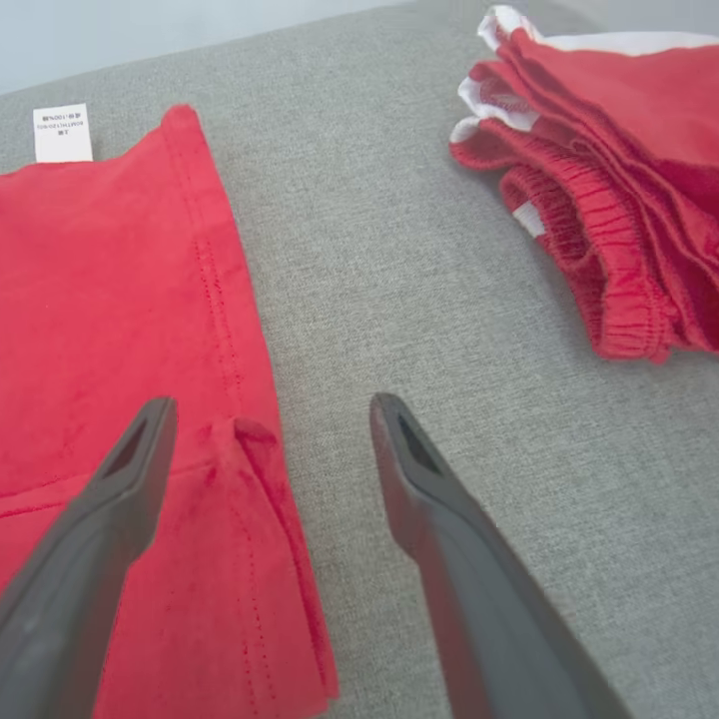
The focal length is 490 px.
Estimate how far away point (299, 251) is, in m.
0.21
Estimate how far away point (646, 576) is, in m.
0.14
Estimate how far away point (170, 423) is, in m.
0.11
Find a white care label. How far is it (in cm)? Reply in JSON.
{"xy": [60, 123], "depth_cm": 25.0}
